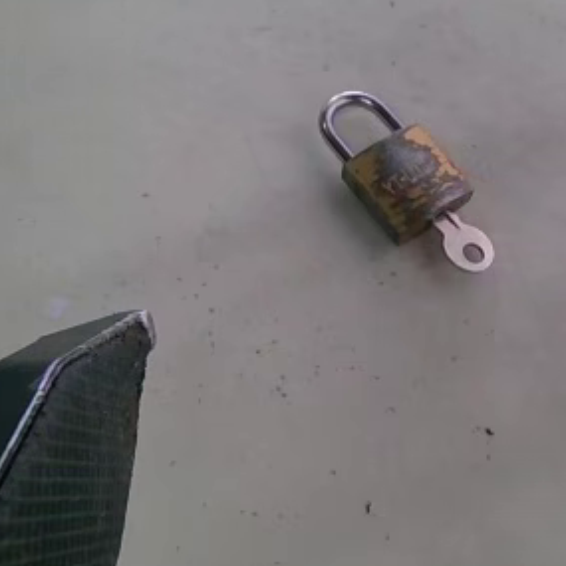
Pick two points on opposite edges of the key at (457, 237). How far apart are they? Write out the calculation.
True span ≈ 1.6 cm
Edge pixels: (438, 218), (488, 267)
Apparent span = √((488 - 438)² + (267 - 218)²) = 70 px
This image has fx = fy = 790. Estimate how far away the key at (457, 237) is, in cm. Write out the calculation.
Distance = focal length · true span / apparent span = 790 · 1.6 / 70 = 18.1 cm
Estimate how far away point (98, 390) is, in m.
0.08
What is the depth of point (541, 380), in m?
0.17
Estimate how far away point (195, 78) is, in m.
0.20
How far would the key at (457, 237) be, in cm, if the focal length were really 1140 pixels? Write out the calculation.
Distance = focal length · true span / apparent span = 1140 · 1.6 / 70 = 26.1 cm
